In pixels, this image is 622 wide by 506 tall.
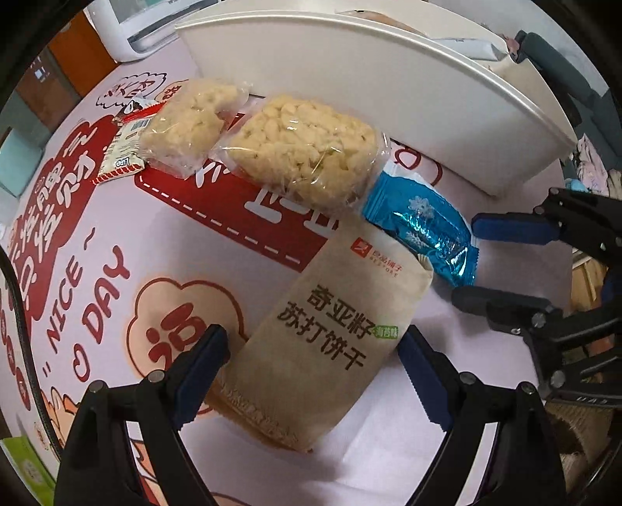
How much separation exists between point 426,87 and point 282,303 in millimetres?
141

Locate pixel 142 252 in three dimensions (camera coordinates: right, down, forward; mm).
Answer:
(-113, -8, 133)

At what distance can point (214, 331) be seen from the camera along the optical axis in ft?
0.333

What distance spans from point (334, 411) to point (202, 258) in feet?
0.359

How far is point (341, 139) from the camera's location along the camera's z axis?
0.116 metres

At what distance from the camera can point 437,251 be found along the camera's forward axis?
11.1cm

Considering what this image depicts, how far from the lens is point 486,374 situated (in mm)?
107

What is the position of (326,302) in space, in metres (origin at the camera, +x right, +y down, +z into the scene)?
(0.008, 0.018, 0.109)

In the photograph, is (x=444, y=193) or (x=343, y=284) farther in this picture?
(x=444, y=193)

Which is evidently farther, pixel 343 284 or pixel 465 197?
pixel 465 197

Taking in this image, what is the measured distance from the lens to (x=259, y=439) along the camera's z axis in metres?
0.095

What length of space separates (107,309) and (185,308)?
7.2 cm

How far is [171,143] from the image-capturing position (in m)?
0.131

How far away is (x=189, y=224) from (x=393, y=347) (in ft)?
0.453

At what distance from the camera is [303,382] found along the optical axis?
0.099 m

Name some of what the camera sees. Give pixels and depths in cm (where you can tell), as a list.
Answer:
- green box (23, 467)
- blue foil snack (423, 225): 11.0 cm
- white bin (388, 58)
- tan cracker packet (331, 331): 10.6 cm
- small red-and-white packet (124, 152): 14.3 cm

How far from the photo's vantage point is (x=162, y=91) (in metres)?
0.193
